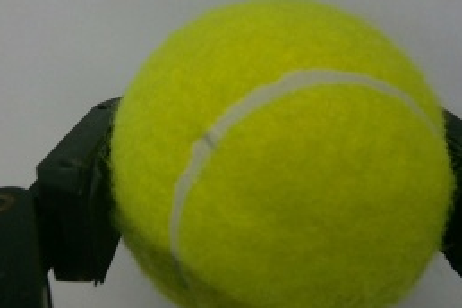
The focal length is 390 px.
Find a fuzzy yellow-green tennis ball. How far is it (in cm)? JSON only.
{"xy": [283, 181], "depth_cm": 5.7}
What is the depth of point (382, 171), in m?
0.059
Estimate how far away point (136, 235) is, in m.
0.066
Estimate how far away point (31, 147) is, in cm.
15.3
